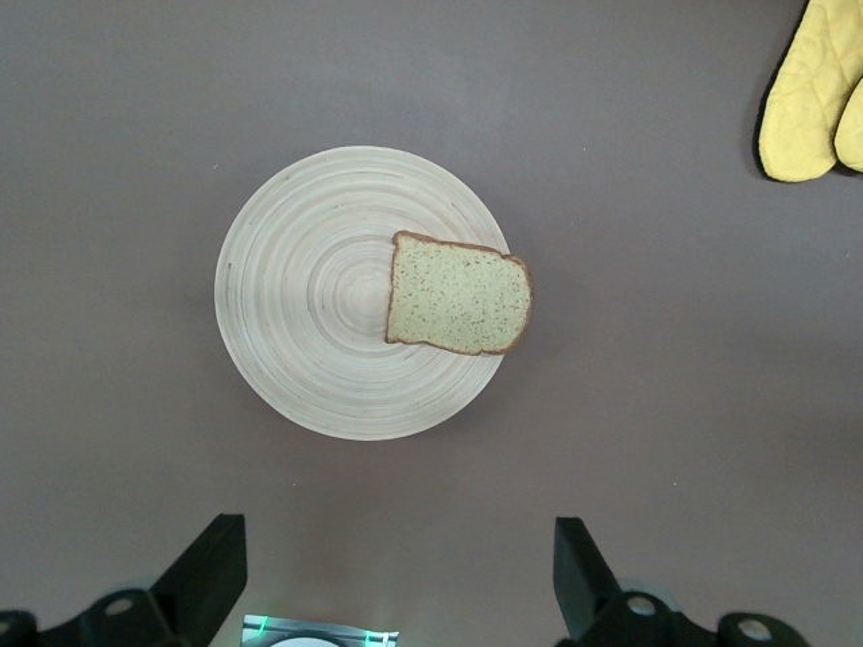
Question: Distance the end effector must still advance to draw even with the plate at <306, 250>? Reply in plain English.
Answer: I'd say 37.9 centimeters.

Question: What forward advance puts the fingertips level with the bread at <460, 295>? Reply in plain English.
Answer: 36.3 centimeters.

Question: How much lateral travel brings the tool tip in line with the bread at <460, 295>? Reply in plain English.
Answer: Something like 3.4 centimeters to the right.

Question: Which way is the plate at <306, 250> from the fingertips, left or right, and how far? Reply in plain English.
Answer: It's 12.2 centimeters to the left.

